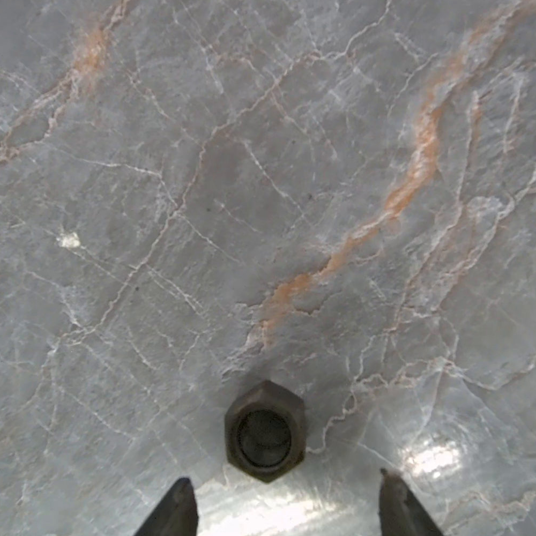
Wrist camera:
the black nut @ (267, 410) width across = 1 in
